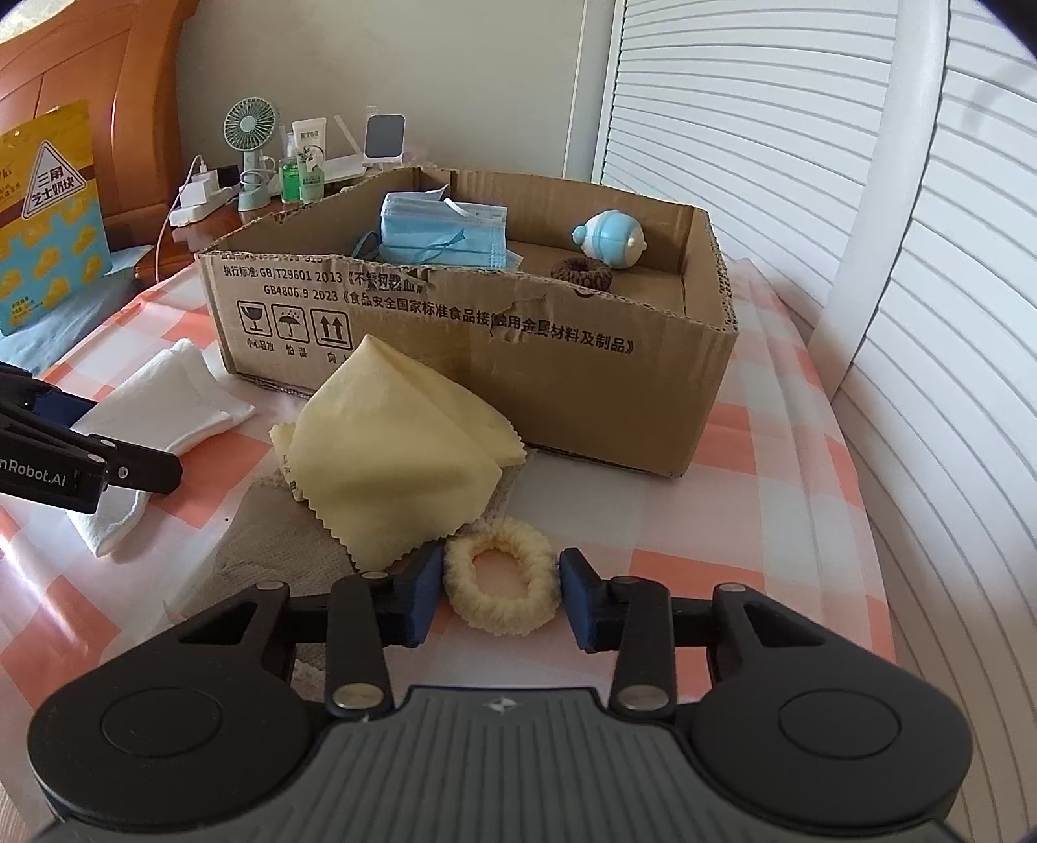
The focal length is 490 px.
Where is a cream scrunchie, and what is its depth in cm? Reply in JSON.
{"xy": [502, 616], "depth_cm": 13.4}
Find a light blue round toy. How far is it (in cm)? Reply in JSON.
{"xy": [610, 238], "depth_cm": 33.0}
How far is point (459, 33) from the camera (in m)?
0.700
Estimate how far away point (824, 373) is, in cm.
32.6
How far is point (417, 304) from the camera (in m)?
0.183
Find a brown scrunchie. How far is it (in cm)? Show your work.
Location: (581, 270)
Edge pixels: (556, 264), (612, 278)
Span in pixels = sqrt((612 - 556)^2 + (278 - 264)^2) = 58 px
True span ≈ 3.9 cm
Distance = focal length * true span / span in pixels = 490 * 3.9 / 58 = 32.9 cm
